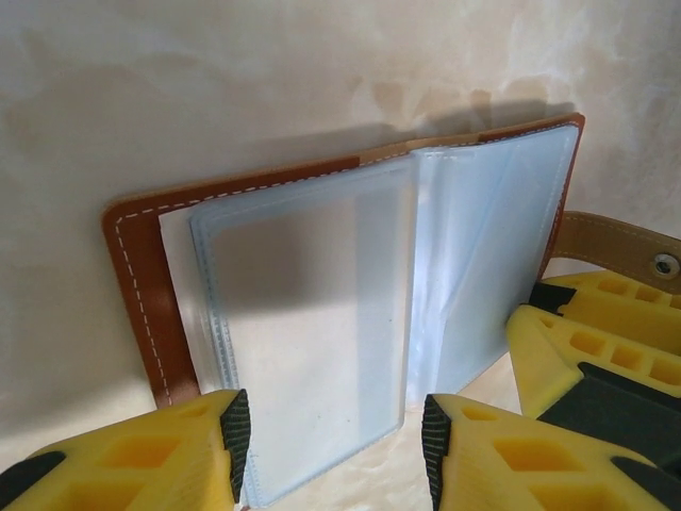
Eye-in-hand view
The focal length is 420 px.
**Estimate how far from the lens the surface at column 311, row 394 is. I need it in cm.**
12.5

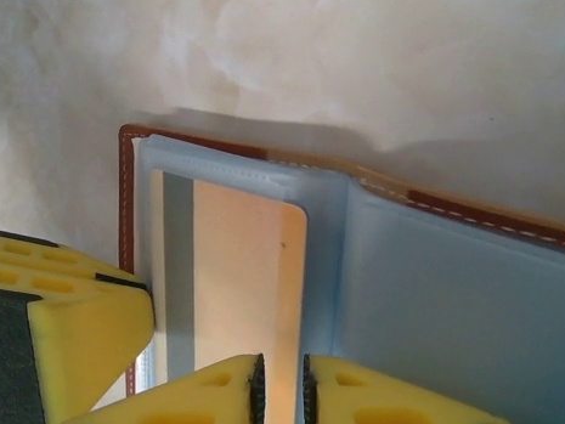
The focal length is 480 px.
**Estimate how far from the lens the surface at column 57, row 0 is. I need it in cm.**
16.8

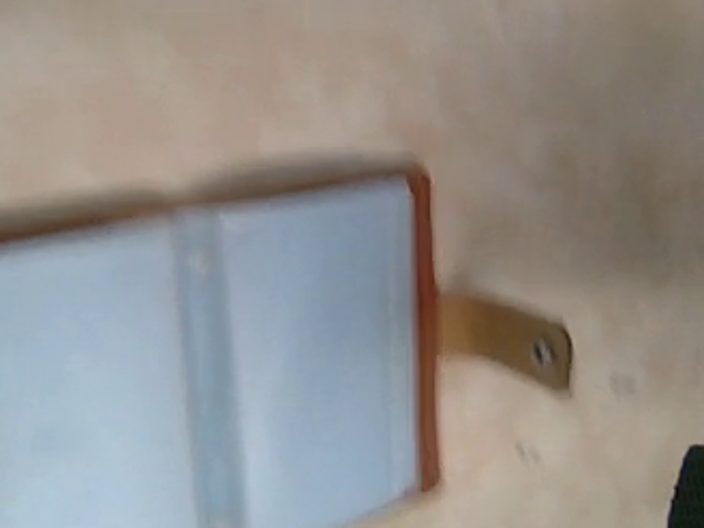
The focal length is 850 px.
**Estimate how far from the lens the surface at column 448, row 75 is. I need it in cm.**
25.9

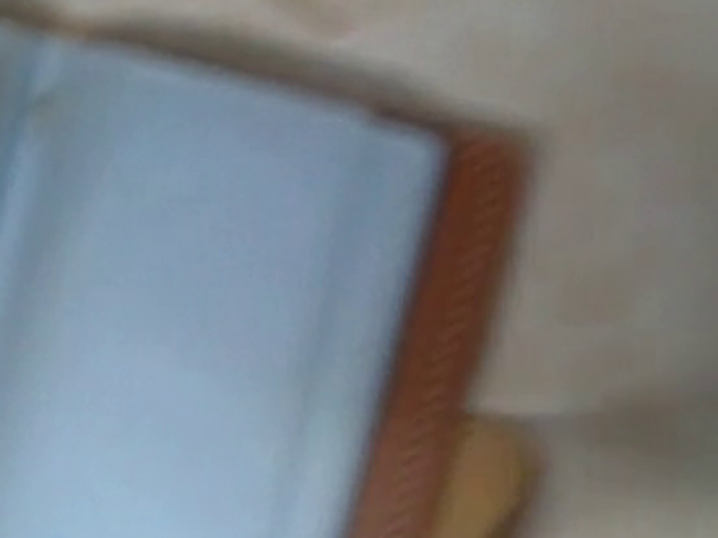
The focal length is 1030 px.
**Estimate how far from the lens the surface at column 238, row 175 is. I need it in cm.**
15.2

